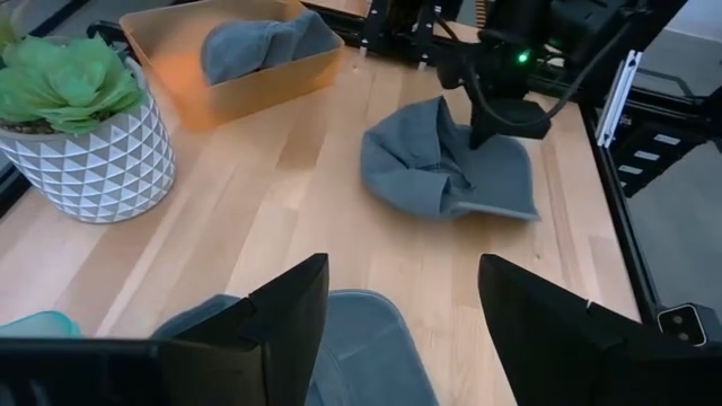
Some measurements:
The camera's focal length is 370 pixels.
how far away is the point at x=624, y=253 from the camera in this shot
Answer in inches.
19.3
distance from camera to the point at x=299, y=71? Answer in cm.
51.1
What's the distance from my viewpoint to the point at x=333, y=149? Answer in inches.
20.0
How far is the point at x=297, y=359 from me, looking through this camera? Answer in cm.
8.0
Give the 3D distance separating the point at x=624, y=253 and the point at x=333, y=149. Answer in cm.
42.1
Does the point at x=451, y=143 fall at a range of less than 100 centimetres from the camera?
yes
